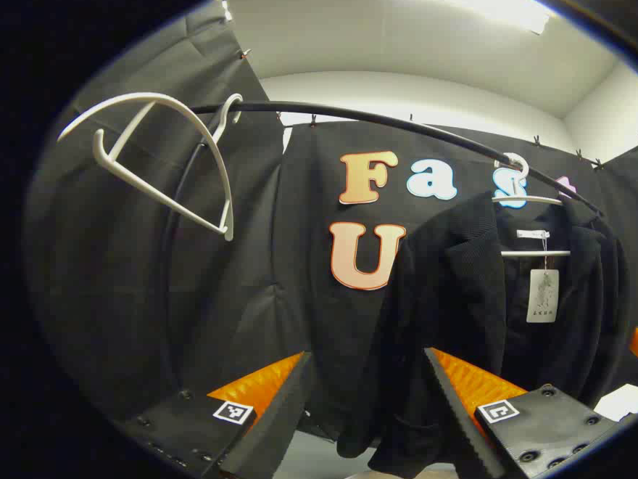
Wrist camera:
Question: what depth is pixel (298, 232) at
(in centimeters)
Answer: 108.0 cm.

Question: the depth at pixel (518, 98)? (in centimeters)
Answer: 111.4 cm.

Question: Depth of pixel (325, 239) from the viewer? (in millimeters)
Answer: 1033 mm.

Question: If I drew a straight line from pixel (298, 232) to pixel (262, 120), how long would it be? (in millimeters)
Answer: 641 mm.

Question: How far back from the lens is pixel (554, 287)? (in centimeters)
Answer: 19.5 cm.

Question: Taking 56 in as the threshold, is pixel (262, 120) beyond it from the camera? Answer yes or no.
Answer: No.

